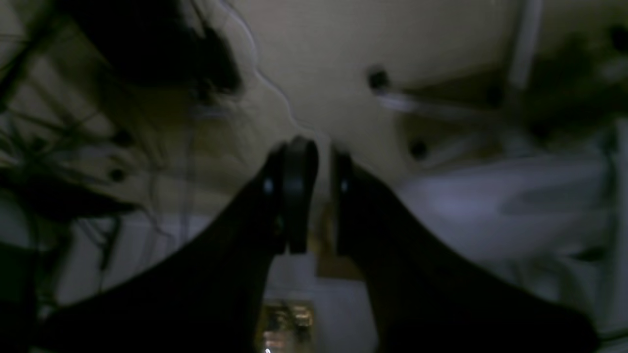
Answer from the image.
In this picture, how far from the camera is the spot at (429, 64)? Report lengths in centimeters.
I'd say 18.1 cm.

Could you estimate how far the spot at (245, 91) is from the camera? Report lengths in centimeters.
Depth: 20.5 cm.

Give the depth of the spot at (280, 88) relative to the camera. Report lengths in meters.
That's 0.201 m.

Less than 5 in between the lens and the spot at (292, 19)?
nope

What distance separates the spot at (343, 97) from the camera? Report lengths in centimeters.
20.4 cm or so.

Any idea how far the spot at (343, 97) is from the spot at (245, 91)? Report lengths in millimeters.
About 75 mm.

